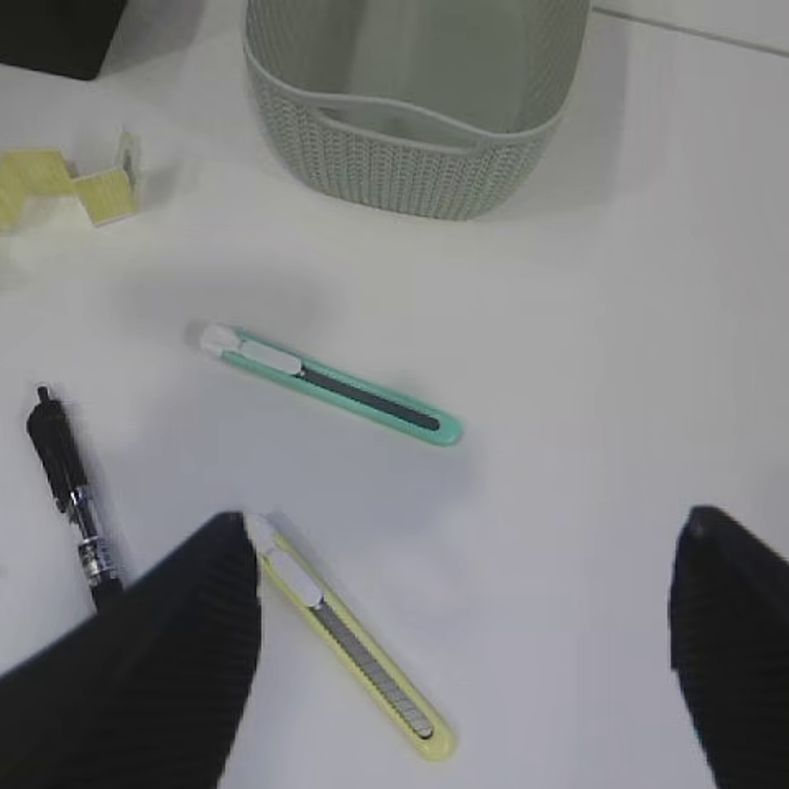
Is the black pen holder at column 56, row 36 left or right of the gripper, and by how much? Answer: left 7.7 inches
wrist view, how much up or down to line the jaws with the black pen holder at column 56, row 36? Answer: up 2.1 inches
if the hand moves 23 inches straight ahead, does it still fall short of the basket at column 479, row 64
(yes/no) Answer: no
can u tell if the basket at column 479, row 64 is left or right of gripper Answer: right
